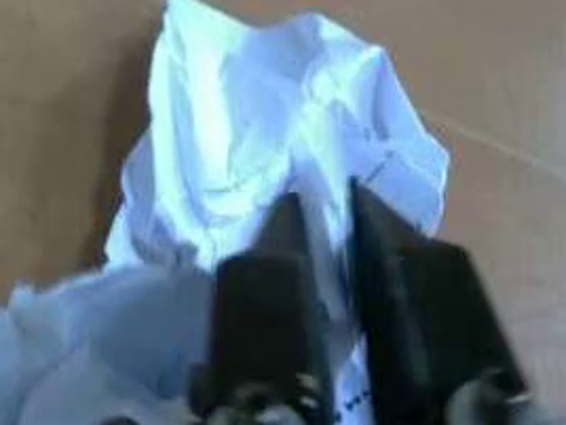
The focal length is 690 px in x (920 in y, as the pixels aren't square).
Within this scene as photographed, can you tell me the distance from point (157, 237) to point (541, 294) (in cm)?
16.7

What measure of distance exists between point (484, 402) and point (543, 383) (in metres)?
0.164

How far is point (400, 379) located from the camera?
0.331 feet

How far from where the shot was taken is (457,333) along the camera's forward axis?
105 millimetres

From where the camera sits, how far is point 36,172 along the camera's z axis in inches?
7.63

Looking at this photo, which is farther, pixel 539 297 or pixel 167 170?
pixel 539 297

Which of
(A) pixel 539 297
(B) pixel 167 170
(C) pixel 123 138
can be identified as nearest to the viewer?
(B) pixel 167 170

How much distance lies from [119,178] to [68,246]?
23 millimetres

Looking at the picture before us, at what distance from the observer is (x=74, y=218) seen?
0.193 metres

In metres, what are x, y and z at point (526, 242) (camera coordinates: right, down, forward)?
(0.093, 0.009, 0.264)

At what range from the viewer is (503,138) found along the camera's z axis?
28.0 cm

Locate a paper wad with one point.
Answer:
[273, 134]

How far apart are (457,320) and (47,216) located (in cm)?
12.6

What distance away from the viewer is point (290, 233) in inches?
4.97

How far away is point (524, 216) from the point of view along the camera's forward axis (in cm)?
26.8

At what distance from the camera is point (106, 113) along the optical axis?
8.28 inches

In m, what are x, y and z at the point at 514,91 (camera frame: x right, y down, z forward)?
(0.098, -0.038, 0.293)
